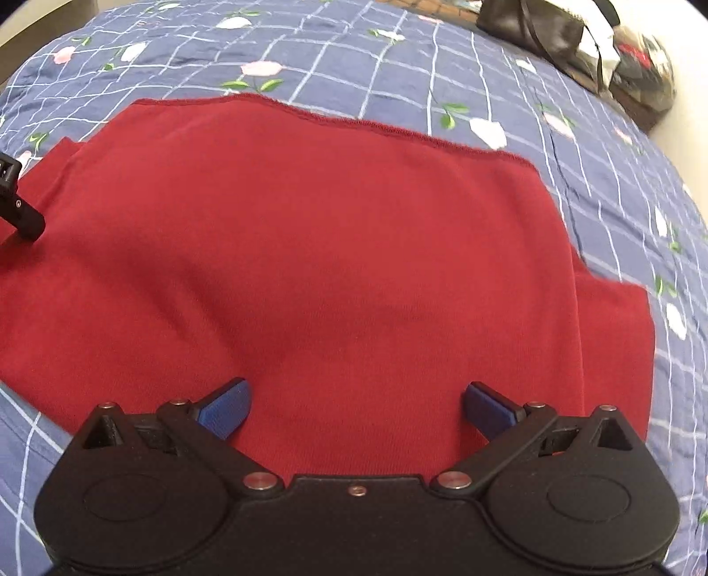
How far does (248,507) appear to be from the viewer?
4.8 centimetres

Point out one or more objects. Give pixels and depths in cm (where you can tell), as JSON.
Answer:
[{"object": "red garment", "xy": [336, 248], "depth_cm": 17.0}, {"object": "dark bag", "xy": [535, 24]}]

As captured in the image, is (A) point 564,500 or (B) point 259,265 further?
(B) point 259,265

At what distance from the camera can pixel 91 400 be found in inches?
4.79

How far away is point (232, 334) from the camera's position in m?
0.147

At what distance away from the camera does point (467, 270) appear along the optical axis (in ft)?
0.602

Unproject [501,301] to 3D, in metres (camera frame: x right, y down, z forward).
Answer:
(0.081, -0.002, 0.177)

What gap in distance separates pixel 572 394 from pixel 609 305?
83 millimetres

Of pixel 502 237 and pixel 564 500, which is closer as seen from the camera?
pixel 564 500

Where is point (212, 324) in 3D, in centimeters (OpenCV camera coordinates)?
(-7.0, 0.9, 14.6)

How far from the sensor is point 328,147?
0.698ft

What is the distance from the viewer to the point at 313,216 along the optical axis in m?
0.177

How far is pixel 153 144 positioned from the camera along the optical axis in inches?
7.53

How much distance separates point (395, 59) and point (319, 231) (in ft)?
1.066

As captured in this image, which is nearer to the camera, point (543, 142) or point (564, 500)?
point (564, 500)

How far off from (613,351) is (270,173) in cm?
25.1

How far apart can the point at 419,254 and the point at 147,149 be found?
0.210 meters

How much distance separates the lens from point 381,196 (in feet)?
0.651
